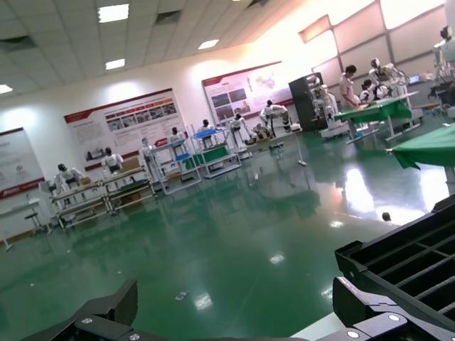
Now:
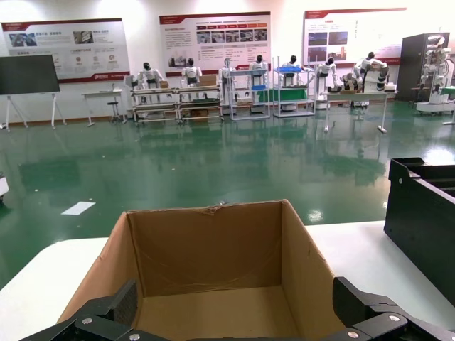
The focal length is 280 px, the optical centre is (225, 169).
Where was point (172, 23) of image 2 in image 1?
[79, 119]
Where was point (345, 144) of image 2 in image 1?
[278, 184]
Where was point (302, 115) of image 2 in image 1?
[230, 169]
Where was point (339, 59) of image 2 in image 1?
[245, 112]
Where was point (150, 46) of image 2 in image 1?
[61, 146]
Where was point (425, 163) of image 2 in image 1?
[363, 244]
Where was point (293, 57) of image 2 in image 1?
[204, 121]
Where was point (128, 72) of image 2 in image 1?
[42, 178]
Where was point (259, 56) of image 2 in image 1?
[174, 128]
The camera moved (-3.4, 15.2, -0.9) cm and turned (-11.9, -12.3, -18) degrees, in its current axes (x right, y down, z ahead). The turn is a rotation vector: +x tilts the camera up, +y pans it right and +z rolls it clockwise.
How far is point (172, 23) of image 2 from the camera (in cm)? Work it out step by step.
Match in image 1: (79, 119)
Lens distortion: small
With the camera's turn undone = (79, 119) rotated by (11.9, 12.3, 18) degrees = (171, 29)
Shift in y = 29 − 23 = 6 px, too small to triangulate
Estimated depth ≈ 636.2 cm
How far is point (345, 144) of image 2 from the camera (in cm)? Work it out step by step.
Match in image 1: (278, 184)
Lens distortion: small
With the camera's turn undone = (278, 184) rotated by (11.9, 12.3, 18) degrees = (345, 152)
Shift in y = 152 − 144 = 8 px, too small to triangulate
Estimated depth ≈ 415.9 cm
